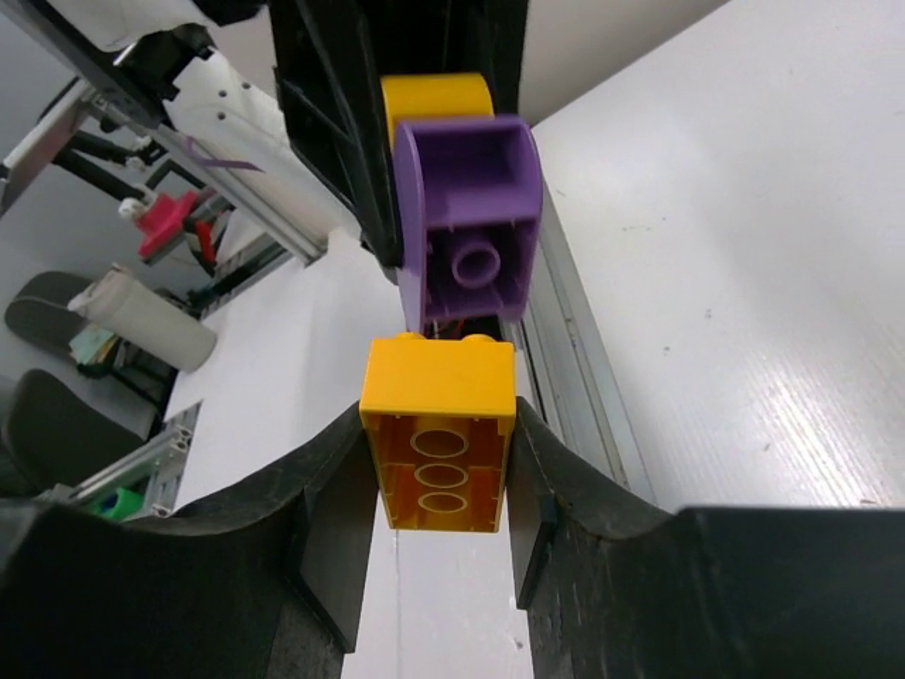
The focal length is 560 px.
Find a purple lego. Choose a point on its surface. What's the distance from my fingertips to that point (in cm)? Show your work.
Where the fingertips would meet: at (443, 407), depth: about 14.9 cm
Purple lego: at (470, 184), depth: about 13.8 cm
Ahead = object depth - fingertip depth = 13.8 - 14.9 = -1.1 cm
Right of the fingertips: about 0.7 cm
Down from the fingertips: about -5.7 cm
Distance = sqrt(ahead^2 + right^2 + down^2) = sqrt((-1.1)^2 + 0.7^2 + (-5.7)^2) = 5.8 cm
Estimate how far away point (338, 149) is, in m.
0.191
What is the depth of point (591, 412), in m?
0.434
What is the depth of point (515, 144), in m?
0.141
